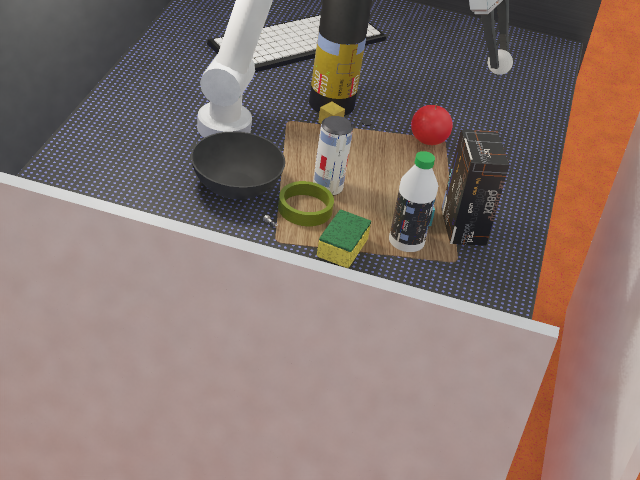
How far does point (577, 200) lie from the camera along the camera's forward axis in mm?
3249

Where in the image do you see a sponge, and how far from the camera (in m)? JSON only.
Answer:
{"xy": [343, 238], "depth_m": 1.691}

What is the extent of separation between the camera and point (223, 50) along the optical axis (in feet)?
5.99

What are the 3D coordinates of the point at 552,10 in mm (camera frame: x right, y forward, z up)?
(508, 2351, 502)

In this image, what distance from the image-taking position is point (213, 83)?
1.85 meters

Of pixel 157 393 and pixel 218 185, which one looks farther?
pixel 218 185

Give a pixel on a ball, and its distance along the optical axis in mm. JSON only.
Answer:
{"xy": [503, 62], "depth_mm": 1704}

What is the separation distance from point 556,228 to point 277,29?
125.9cm

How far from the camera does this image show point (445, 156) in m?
1.97

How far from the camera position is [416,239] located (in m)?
1.73

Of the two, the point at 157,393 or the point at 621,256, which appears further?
the point at 621,256

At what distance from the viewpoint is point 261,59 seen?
212.4 cm

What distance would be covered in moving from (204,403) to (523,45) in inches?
46.63

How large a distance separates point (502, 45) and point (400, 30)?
24.31 inches

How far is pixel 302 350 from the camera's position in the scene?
1440mm

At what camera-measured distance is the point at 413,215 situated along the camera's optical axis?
1699mm

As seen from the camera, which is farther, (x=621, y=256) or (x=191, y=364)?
(x=621, y=256)

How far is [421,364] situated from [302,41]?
997 mm

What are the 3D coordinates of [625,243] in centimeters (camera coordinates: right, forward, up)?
(59.9, 210.8, -0.7)
